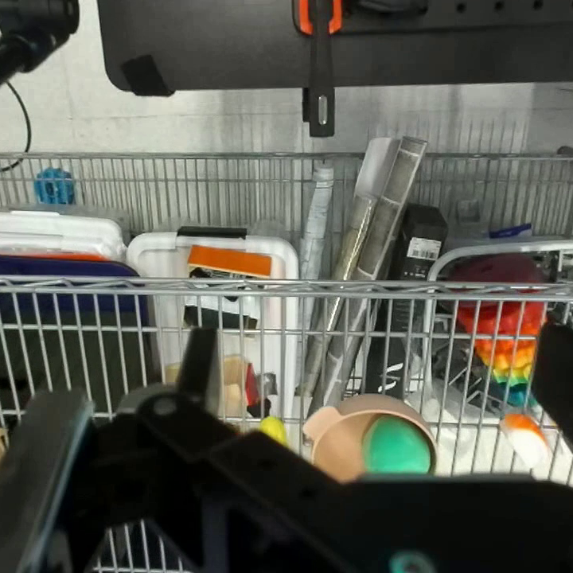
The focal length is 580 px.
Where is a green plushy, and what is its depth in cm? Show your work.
Pixel: (394, 446)
Opposite edges: (363, 444), (428, 444)
Size in pixels = 428 − 363 = 65 px
Real size ≈ 6.4 cm
Depth = focal length × real size ÷ size in pixels = 580 × 6.4 ÷ 65 = 57.1 cm
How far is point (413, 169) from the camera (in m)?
1.041
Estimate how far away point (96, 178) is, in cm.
122.1
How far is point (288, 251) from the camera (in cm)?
100.1
